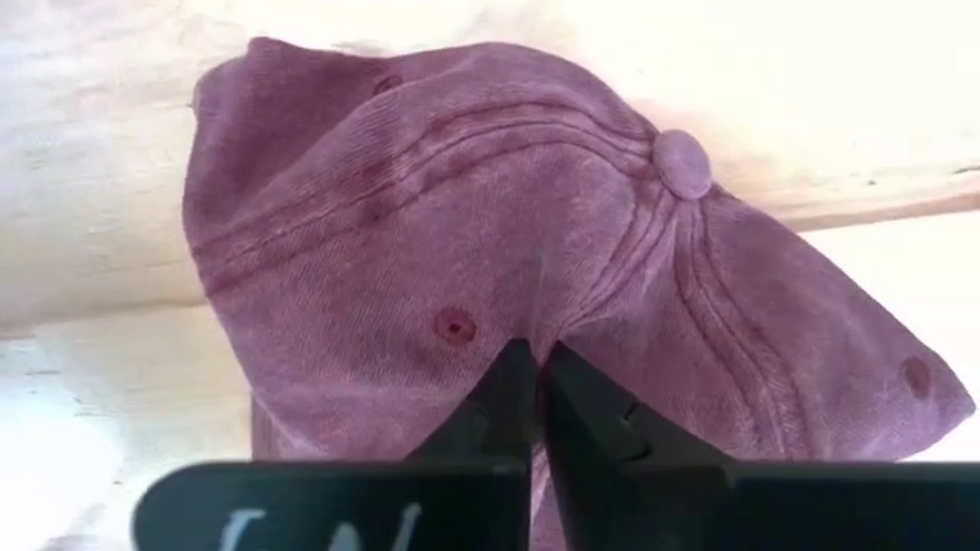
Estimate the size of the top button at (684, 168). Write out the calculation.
Real size ≈ 1.9 cm
Endpoints: (665, 132), (700, 196)
Size in pixels = √((700 − 665)² + (196 − 132)²) = 73 px
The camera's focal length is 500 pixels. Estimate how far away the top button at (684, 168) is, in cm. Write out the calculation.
Distance = focal length × real size ÷ size in pixels = 500 × 1.9 ÷ 73 = 13.0 cm
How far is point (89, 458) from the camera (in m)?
0.218
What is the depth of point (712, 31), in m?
0.131
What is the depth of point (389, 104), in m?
0.112
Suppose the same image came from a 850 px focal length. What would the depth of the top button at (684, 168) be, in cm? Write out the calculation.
Distance = focal length × real size ÷ size in pixels = 850 × 1.9 ÷ 73 = 22.1 cm
